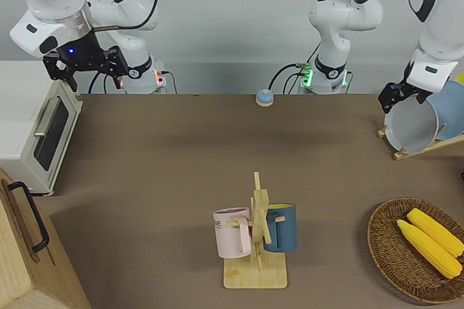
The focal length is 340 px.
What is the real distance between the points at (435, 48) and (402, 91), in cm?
14.4
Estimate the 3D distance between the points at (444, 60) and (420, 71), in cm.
4.2
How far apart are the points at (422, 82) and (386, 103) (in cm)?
13.6
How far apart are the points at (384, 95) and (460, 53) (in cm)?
17.7
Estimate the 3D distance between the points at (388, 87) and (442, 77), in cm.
12.9
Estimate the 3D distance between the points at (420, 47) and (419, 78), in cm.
6.0
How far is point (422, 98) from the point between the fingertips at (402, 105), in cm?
4.8
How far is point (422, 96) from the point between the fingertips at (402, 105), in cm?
4.9
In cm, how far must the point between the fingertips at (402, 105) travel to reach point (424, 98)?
5.1
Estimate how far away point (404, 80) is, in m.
0.750
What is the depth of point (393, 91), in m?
0.757
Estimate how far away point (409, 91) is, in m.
0.771
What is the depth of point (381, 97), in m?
0.801
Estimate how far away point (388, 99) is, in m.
0.776
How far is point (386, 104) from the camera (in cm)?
79.3
